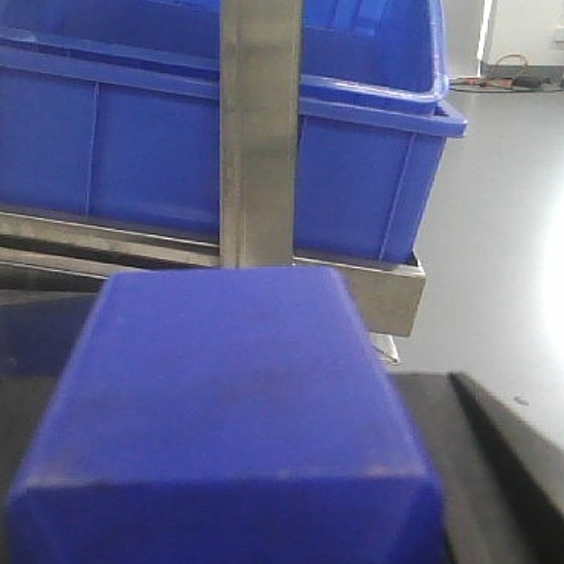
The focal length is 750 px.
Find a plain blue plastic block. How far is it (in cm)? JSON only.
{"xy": [229, 459], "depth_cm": 7.4}
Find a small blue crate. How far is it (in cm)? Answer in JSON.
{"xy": [104, 139], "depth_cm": 73.1}
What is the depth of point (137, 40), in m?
1.02
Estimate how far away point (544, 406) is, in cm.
178.2
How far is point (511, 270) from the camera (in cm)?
240.1
